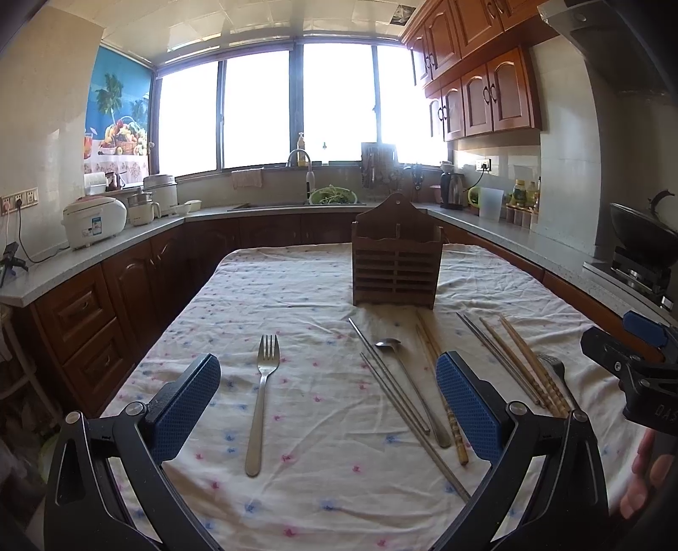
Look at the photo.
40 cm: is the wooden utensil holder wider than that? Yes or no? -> No.
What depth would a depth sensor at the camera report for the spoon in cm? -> About 19.4 cm.
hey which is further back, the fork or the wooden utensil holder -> The wooden utensil holder.
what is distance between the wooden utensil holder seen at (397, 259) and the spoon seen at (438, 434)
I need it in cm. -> About 27.3 cm.
